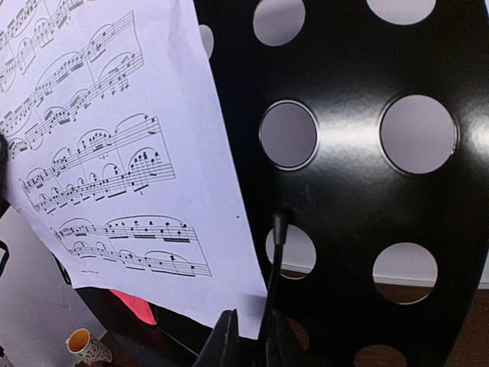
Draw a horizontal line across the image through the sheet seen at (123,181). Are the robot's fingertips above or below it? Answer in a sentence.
In the image, the robot's fingertips are below the sheet seen at (123,181).
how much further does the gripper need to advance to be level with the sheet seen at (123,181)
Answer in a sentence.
The sheet seen at (123,181) lies ahead of the gripper tips, along the gripper axis, by 3.7 cm.
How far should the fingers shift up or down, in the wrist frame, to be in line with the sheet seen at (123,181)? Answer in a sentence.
In the tool frame, the sheet seen at (123,181)'s up/down displacement from the approach line is 4.3 cm up.
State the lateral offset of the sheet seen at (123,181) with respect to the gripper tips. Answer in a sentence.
The left/right gap between the gripper fingers and the sheet seen at (123,181) measures 5.9 cm to the left.
